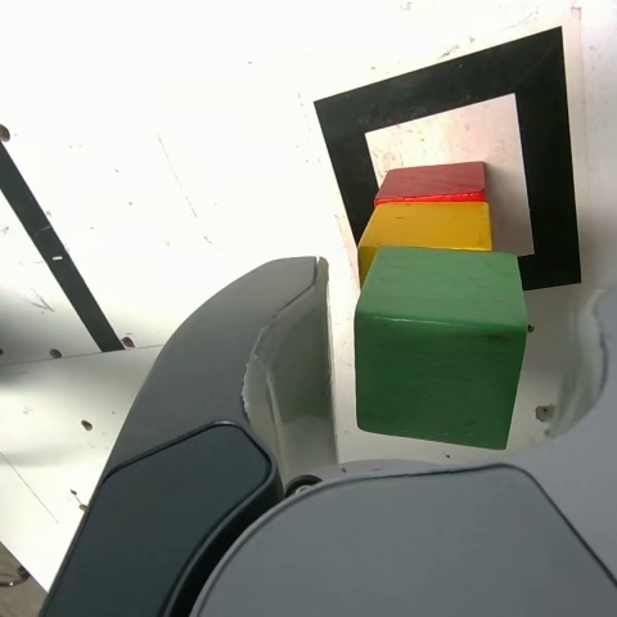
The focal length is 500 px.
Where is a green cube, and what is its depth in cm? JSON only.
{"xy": [438, 314], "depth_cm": 11.6}
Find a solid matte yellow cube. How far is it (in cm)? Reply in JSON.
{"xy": [399, 224], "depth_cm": 17.0}
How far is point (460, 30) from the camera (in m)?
0.19
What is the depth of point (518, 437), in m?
0.28
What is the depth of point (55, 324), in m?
0.33
